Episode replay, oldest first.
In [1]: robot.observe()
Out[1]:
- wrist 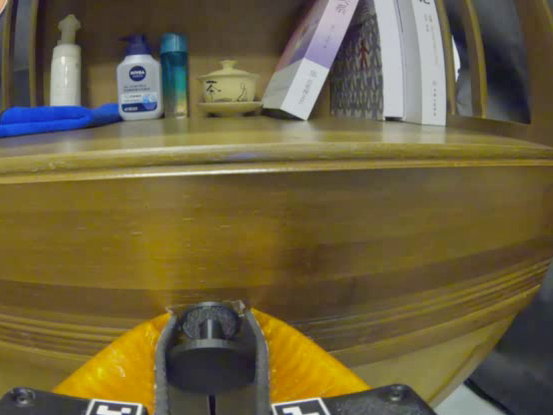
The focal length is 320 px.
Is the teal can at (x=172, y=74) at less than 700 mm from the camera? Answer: yes
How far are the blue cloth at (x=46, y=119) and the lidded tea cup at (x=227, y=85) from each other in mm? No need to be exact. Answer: roughly 219 mm
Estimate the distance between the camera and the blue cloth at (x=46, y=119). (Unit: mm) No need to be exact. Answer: roughly 273 mm
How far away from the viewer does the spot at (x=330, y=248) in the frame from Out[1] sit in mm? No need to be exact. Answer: roughly 137 mm
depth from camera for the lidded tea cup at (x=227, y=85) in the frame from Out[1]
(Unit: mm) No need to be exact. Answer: roughly 359 mm
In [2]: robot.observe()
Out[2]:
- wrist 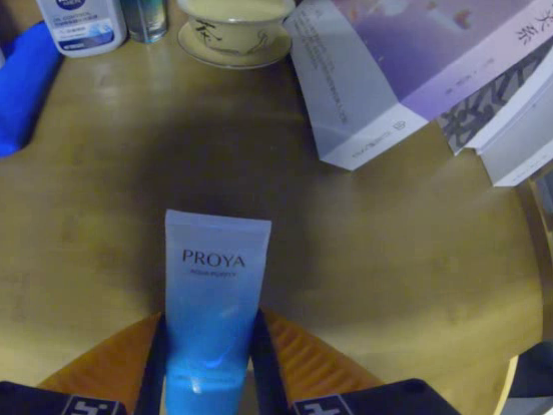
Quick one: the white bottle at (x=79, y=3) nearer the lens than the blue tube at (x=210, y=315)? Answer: no
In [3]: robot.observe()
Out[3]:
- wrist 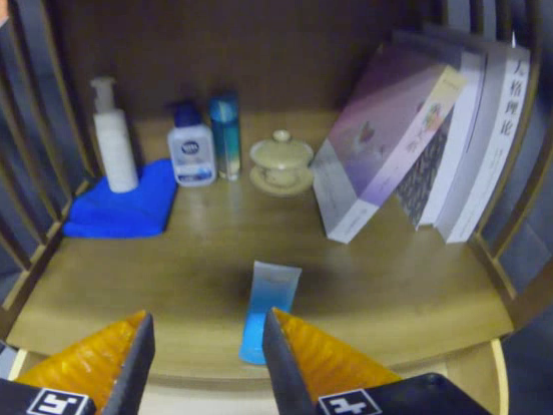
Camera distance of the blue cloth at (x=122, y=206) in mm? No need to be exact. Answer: roughly 386 mm
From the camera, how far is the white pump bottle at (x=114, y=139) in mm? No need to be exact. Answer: roughly 377 mm
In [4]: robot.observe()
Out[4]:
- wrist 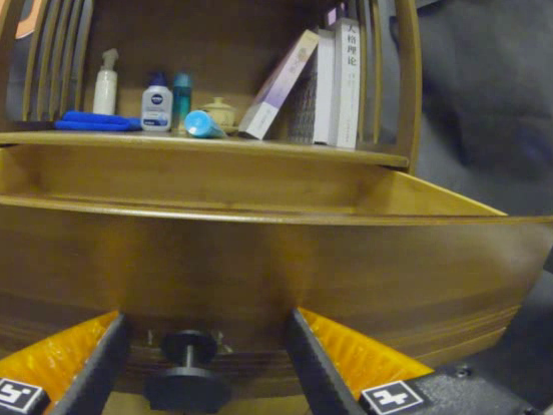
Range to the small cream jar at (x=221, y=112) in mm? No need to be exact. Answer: roughly 574 mm
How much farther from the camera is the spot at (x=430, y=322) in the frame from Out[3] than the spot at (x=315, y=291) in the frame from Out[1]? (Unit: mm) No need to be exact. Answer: 124 mm
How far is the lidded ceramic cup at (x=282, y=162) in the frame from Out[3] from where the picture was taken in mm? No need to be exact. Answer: roughly 403 mm
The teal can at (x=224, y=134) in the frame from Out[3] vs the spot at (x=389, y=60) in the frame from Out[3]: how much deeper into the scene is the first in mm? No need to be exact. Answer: roughly 73 mm
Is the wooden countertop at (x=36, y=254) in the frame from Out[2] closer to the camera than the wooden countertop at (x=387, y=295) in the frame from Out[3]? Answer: yes
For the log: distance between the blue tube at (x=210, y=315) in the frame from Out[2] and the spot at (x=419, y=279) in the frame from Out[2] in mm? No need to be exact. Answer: roughly 120 mm
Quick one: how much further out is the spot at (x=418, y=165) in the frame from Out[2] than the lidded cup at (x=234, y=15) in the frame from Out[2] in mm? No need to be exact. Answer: roughly 41 mm
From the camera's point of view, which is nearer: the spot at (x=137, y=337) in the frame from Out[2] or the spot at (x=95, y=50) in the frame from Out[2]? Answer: the spot at (x=137, y=337) in the frame from Out[2]
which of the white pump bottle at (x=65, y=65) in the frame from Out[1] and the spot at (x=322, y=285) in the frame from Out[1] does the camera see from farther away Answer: the white pump bottle at (x=65, y=65) in the frame from Out[1]
